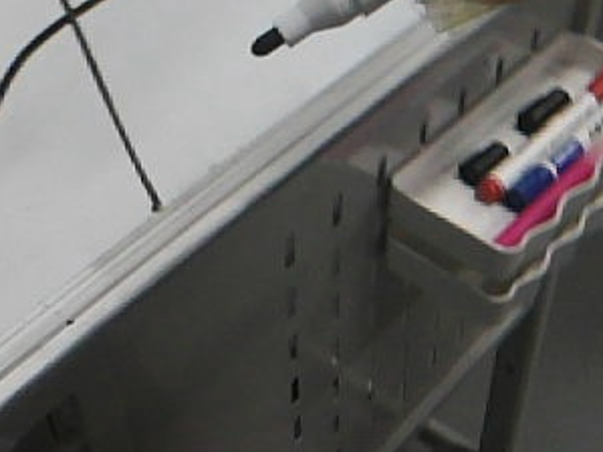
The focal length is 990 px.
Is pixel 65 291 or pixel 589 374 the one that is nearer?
pixel 65 291

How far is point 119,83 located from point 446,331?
0.493 m

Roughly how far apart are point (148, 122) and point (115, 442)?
0.175m

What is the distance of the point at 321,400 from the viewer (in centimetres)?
64.9

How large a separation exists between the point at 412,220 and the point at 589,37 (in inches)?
8.28

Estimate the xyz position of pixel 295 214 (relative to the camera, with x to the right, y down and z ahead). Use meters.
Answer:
(-0.003, -0.006, 0.506)

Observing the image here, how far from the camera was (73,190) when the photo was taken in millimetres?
331

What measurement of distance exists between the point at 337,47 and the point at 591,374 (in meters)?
1.112

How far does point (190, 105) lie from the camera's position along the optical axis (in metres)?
0.361

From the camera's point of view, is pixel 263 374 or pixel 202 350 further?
pixel 263 374

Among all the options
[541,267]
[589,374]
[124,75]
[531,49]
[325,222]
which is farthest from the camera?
[589,374]

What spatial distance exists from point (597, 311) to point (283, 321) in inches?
40.71

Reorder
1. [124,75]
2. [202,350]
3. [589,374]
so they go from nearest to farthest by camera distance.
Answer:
[124,75], [202,350], [589,374]

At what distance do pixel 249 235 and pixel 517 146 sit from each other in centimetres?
22.4

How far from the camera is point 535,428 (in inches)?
52.96

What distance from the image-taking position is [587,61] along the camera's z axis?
67.7cm

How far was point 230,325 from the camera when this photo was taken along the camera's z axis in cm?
50.4

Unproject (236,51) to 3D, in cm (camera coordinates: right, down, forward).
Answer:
(-2.5, -6.6, 37.6)

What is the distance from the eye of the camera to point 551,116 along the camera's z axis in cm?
63.6

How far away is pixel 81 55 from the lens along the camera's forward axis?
342 mm

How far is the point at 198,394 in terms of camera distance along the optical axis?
0.509m

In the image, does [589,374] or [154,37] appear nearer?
[154,37]

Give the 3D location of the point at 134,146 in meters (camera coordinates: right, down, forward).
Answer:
(-0.059, -0.028, 0.346)
